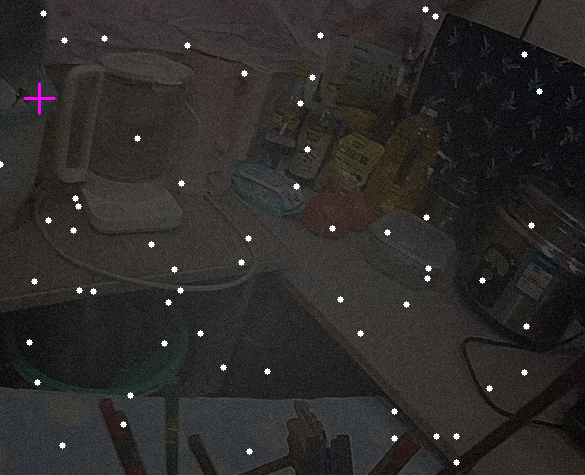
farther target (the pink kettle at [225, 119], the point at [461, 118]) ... The point at [461, 118].
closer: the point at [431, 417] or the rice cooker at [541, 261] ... The point at [431, 417].
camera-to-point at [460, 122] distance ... 120.4 cm.
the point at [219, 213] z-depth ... 80.2 cm.
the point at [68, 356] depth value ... 75.7 cm.
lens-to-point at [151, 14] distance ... 78.7 cm.
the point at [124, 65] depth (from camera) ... 61.6 cm.
